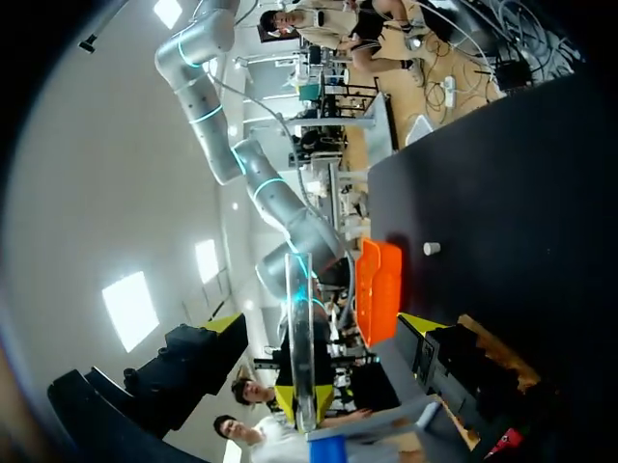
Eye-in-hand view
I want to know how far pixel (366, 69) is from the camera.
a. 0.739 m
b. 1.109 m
b
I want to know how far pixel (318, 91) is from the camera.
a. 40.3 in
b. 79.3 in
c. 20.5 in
b
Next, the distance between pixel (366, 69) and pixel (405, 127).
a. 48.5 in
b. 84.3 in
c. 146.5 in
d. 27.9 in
d
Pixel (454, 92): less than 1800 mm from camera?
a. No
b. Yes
b
